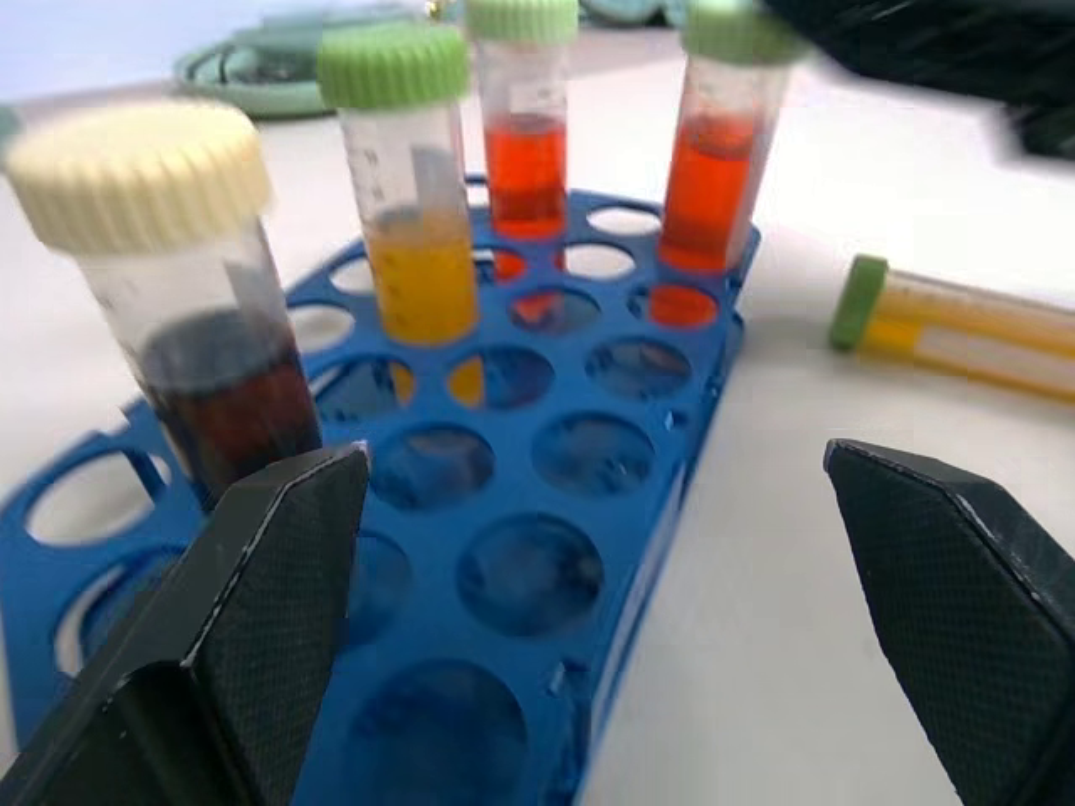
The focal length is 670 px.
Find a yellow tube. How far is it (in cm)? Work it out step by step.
Pixel: (966, 329)
Edge pixels: (950, 374), (971, 288)
Span in pixels = √((971 - 950)² + (374 - 288)²) = 89 px
True span ≈ 3.2 cm
Depth = focal length × true span / span in pixels = 670 × 3.2 / 89 = 24.1 cm
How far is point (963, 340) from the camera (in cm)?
22.3
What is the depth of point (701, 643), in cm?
15.6
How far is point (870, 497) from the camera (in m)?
0.09
